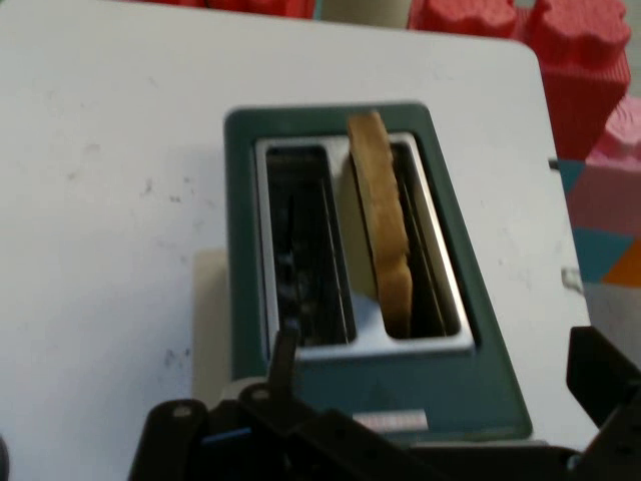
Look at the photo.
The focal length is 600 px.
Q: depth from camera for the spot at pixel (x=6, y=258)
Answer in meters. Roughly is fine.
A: 0.48 m
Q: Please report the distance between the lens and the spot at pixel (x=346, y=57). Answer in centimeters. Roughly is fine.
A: 65 cm
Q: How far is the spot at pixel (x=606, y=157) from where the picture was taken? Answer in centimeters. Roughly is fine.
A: 93 cm
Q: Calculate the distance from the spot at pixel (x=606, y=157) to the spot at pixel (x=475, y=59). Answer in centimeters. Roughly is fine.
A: 38 cm
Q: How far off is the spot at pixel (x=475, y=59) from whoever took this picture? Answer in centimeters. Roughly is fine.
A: 66 cm
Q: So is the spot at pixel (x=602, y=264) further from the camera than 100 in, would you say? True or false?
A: False
